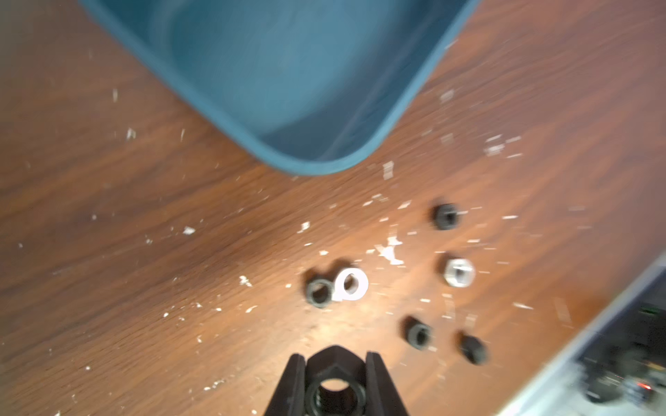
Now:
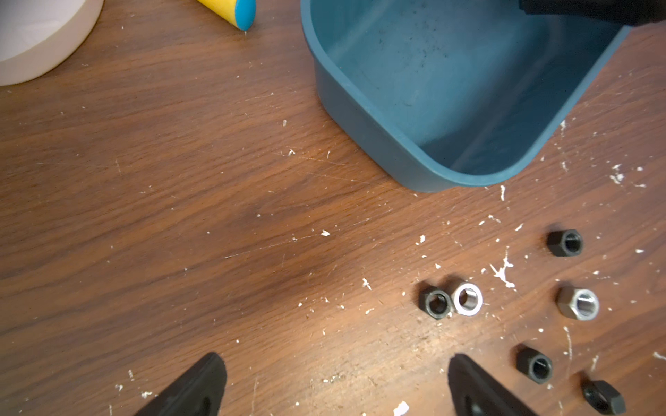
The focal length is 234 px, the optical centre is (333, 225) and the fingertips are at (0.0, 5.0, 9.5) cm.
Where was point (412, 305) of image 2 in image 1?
[298, 296]
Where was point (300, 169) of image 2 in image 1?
[145, 155]
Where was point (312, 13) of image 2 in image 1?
out of view
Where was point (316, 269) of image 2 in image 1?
[182, 273]
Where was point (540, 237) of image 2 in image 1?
[426, 212]
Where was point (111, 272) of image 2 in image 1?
out of view
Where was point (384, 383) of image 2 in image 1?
[273, 378]
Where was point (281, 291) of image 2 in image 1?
[138, 304]
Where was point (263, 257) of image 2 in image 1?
[108, 267]
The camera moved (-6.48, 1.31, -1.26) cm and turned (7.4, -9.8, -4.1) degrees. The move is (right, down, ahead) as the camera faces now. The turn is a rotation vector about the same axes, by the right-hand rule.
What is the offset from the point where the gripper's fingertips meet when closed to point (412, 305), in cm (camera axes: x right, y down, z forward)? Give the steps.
Same point in image 1: (298, 296)
Lens distortion: small
Corrected for the turn = (298, 296) rotated by (-7.4, 9.8, 4.1) degrees = (331, 328)
Disparity in x = 331 - 412 = -81 px
Pixels from centre = 331 - 333 = -2 px
Depth = (focal length × move right - pixels from centre × move ahead) / disparity = (234 × (-6.48) - (-2) × (-1.26)) / (-81) = (-1516.32 - 2.52) / (-81) = -1518.84 / (-81) = 18.8 cm
Right of the camera ≈ 6.3 cm
Down from the camera ≈ 6.0 cm
From the fingertips = (right, down, depth) - fingertips = (6.3, 6.0, 18.8) - (0.0, 5.0, 9.5) = (6.3, 1.0, 9.3) cm
Between the fingers? no
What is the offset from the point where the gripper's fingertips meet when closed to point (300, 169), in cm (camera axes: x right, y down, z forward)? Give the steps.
Same point in image 1: (145, 155)
Lens distortion: small
Corrected for the turn = (145, 155) rotated by (-7.4, 9.8, 4.1) degrees = (211, 182)
Disparity in x = 211 - 300 = -89 px
Pixels from centre = 211 - 333 = -122 px
Depth = (focal length × move right - pixels from centre × move ahead) / disparity = (234 × (-6.48) - (-122) × (-1.26)) / (-89) = (-1516.32 - 153.72) / (-89) = -1670.04 / (-89) = 18.8 cm
Right of the camera ≈ -2.7 cm
Down from the camera ≈ -4.2 cm
From the fingertips = (right, down, depth) - fingertips = (-2.7, -4.2, 18.8) - (0.0, 5.0, 9.5) = (-2.7, -9.2, 9.3) cm
Between the fingers? no
